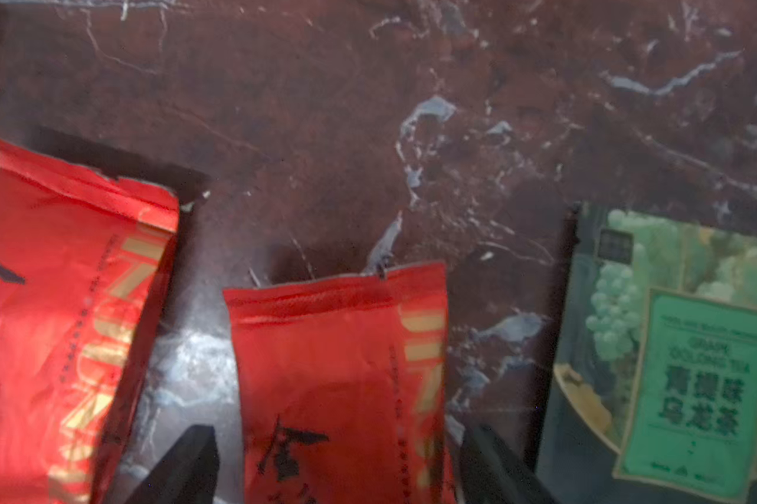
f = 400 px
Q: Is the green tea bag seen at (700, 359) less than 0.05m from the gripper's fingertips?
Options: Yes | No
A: No
